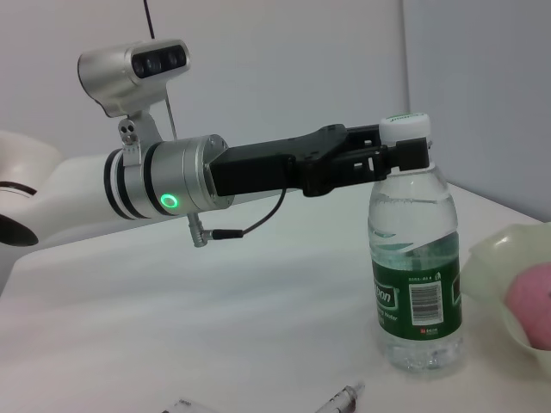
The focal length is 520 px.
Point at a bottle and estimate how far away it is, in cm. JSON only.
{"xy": [411, 221], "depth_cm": 33.3}
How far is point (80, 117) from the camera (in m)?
0.690
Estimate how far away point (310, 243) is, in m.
0.613
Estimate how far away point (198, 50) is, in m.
0.707
